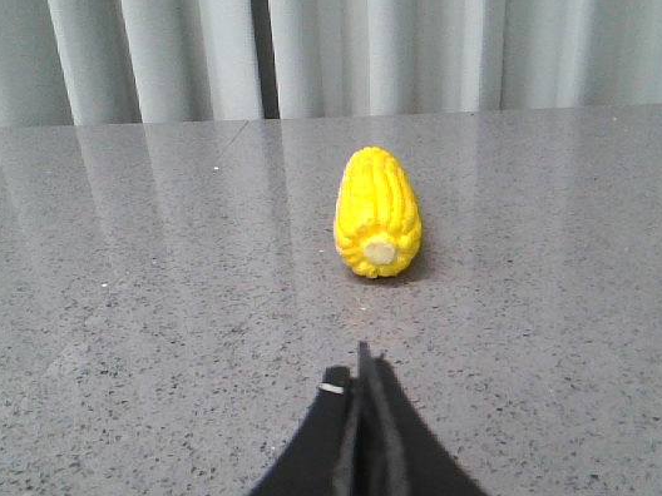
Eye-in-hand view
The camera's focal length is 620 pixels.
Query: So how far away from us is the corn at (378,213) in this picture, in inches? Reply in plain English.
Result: 13.6in from the camera.
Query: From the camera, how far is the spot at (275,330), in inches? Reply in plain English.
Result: 12.5in, roughly.
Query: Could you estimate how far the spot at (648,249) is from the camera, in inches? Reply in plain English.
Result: The depth is 14.8in.
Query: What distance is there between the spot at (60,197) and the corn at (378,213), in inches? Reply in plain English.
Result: Best guess: 12.3in.
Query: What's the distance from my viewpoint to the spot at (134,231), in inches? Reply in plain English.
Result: It's 17.7in away.
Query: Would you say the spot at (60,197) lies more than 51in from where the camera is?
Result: No
